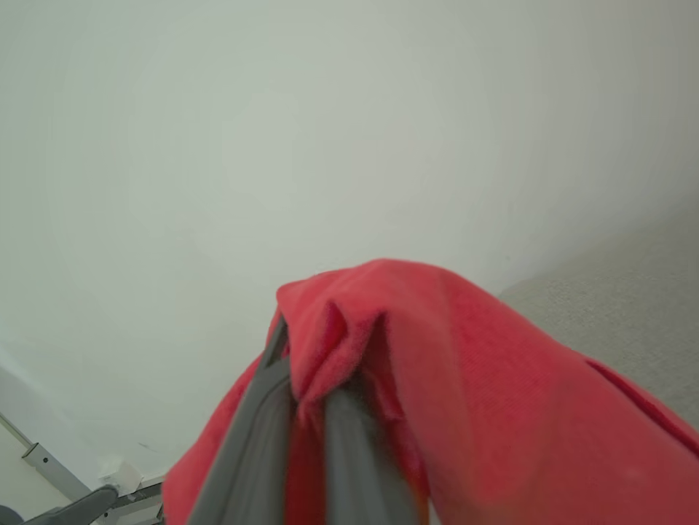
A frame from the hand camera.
**The point at 209,407 vs the point at 182,240: how much deeper into the scene is the first (m)? Round it. Reply in plain English.**
The point at 209,407 is farther by 0.15 m.

**How far does the point at 539,65 lie from the point of view of this shot (m)? Round it. Reply in plain English.**
Estimated at 0.59 m.

**Estimate, in the real 3D scene, the distance from the point at 671,313 to the point at 471,267. Use m. Round it. Reply in plain English.**
About 0.31 m apart.

**Calculate the distance from the point at 603,126 to the point at 539,65. Use m. Round it. Reply in plain English.**
About 0.15 m apart.

**How far back from the lens is the point at 671,313 (m)? Round it. Reply in plain English.**
The point at 671,313 sits about 0.58 m away.

**Determine whether the point at 603,126 is positioned at a distance of less than 0.3 m from the camera.**
No.

